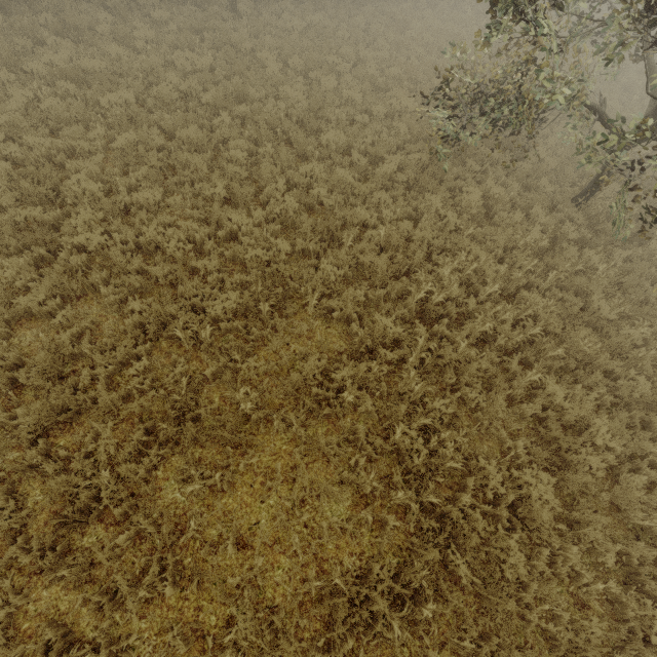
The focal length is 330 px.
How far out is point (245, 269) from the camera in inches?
276

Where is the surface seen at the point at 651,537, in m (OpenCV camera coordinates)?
(5.38, 3.48, 5.47)

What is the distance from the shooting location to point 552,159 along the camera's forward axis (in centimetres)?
1062

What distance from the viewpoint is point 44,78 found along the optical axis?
923 cm

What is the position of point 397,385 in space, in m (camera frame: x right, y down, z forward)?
(1.31, 1.08, 6.21)

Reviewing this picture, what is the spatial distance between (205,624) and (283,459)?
2124 mm

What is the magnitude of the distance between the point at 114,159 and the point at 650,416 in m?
13.3

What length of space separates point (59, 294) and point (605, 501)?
10.3 m

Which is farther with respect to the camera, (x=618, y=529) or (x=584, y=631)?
(x=618, y=529)

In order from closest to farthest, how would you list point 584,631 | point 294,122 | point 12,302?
point 584,631, point 12,302, point 294,122

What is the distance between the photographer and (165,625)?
4016mm

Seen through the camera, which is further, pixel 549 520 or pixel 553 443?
pixel 553 443

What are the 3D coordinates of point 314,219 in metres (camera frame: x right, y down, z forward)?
(-0.34, -2.65, 7.96)

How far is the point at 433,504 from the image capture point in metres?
5.21

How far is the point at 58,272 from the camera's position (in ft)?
18.3

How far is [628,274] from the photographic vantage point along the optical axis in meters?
8.70

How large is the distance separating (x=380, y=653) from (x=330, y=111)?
12832 millimetres

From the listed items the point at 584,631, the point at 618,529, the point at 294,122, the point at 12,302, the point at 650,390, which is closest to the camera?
the point at 584,631

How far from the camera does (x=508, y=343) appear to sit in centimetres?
645

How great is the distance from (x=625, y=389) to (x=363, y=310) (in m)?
5.40

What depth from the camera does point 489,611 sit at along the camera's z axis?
4.38 metres

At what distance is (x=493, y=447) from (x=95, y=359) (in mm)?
6852

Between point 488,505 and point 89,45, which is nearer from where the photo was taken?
point 488,505
